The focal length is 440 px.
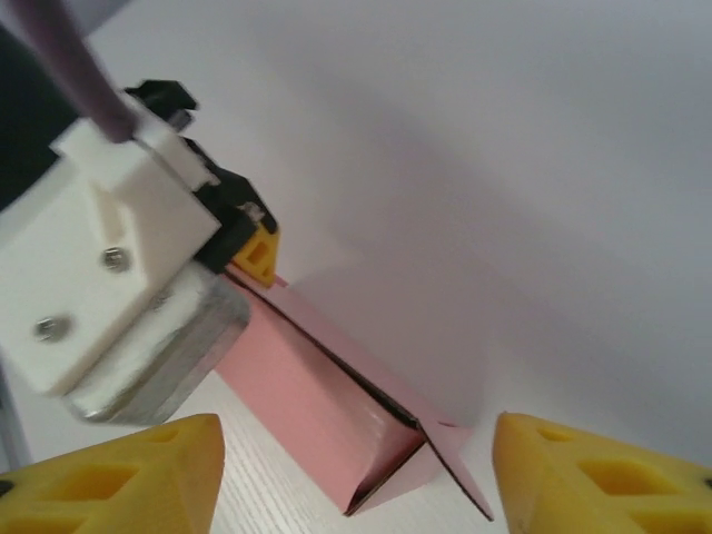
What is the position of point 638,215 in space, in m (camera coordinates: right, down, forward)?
(0.165, -0.030, 0.253)

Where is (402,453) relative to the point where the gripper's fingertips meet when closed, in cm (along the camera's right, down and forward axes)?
(1.3, 2.3, 4.3)

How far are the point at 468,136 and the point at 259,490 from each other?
270 mm

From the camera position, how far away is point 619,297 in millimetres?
239

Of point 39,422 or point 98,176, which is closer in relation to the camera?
point 98,176

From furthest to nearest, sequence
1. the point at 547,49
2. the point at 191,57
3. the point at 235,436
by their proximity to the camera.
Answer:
1. the point at 191,57
2. the point at 547,49
3. the point at 235,436

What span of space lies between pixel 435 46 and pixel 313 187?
0.157 meters

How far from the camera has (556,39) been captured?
1.056 feet

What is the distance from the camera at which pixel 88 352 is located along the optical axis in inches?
3.46

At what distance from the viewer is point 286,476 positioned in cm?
25.5

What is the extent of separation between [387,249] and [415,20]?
0.221 m

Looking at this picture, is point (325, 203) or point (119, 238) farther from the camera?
point (325, 203)

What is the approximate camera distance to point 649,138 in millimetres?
270

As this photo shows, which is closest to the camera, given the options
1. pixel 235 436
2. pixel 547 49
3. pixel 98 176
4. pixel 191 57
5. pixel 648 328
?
pixel 98 176

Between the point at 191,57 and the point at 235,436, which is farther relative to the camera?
the point at 191,57

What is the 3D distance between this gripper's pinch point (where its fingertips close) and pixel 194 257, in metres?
0.056

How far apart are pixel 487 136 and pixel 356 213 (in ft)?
0.353

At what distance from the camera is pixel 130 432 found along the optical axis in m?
0.297

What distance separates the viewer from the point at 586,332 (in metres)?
0.237

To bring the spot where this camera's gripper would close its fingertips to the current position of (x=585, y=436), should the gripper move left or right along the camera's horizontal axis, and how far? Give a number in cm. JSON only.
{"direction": "right", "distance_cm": 4.1}

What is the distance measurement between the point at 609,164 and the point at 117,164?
28.0 centimetres

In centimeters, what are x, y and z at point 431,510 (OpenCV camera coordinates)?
(3.8, 12.8, 22.6)

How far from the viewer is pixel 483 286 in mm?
264

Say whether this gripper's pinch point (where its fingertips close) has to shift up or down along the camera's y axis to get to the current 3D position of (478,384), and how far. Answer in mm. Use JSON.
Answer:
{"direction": "down", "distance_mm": 30}

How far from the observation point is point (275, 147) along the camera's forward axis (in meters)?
0.365

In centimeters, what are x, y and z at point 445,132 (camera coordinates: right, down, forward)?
(6.4, -9.8, 31.8)

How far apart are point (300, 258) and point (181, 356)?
0.698ft
